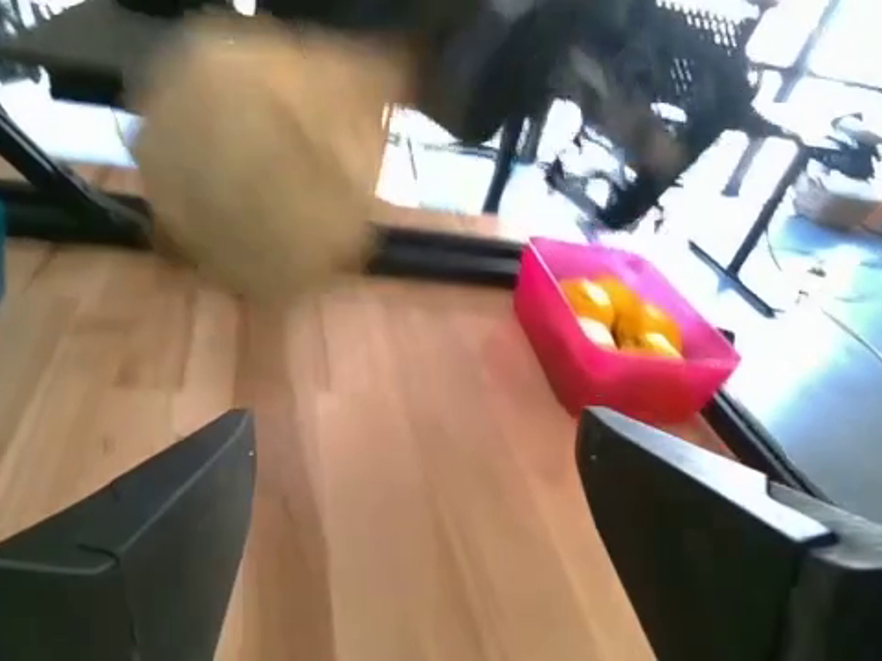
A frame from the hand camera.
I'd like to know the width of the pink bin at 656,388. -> Approximately 0.189 m.
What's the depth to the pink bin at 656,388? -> Approximately 0.435 m.
